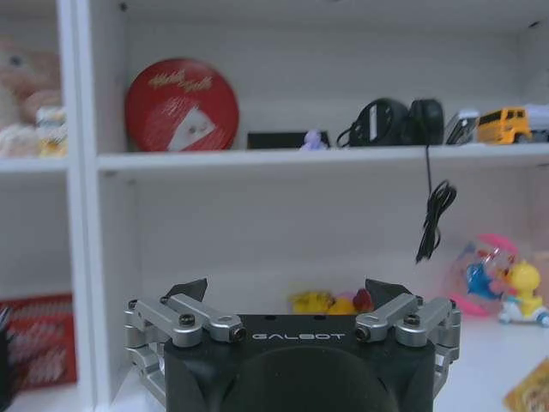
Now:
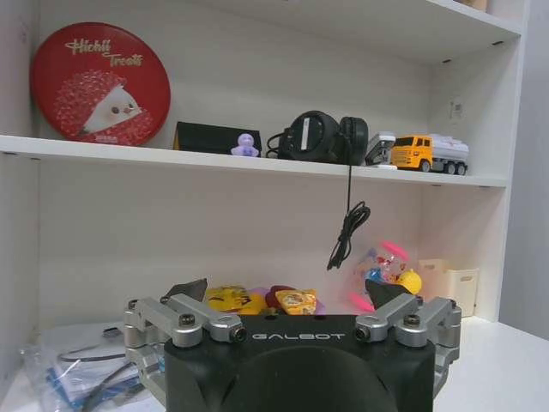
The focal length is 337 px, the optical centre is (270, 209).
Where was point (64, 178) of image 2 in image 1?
[156, 198]
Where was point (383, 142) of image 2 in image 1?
[464, 121]
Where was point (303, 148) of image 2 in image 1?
[372, 136]
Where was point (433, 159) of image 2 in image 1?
[532, 131]
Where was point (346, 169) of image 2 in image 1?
[422, 150]
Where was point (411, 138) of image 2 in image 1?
[499, 112]
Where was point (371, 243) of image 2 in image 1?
[468, 236]
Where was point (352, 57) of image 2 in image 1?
[418, 43]
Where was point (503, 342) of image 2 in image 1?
out of view
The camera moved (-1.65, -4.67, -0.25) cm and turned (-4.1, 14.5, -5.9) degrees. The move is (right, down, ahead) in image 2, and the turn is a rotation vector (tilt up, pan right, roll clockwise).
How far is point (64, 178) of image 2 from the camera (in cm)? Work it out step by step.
Same point in image 1: (156, 198)
Lens distortion: small
Without the rotation = (156, 198) rotated by (4.1, -14.5, 5.9) degrees = (52, 152)
Disparity in y = 152 - 178 = -26 px
Pixels from centre = 152 - 209 = -57 px
Depth = (focal length * move down - pixels from centre * move ahead) / disparity = (337 * (-4.67) - (-57) * (-0.25)) / (-26) = (-1573.79 - 14.25) / (-26) = -1588.04 / (-26) = 61.1 cm
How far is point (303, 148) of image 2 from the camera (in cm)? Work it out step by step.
Same point in image 1: (372, 136)
Lens distortion: small
Without the rotation = (372, 136) rotated by (4.1, -14.5, 5.9) degrees = (293, 121)
Disparity in y = 121 - 148 = -27 px
Pixels from centre = 121 - 209 = -88 px
Depth = (focal length * move down - pixels from centre * move ahead) / disparity = (337 * (-4.67) - (-88) * (-0.25)) / (-27) = (-1573.79 - 22) / (-27) = -1595.79 / (-27) = 59.1 cm
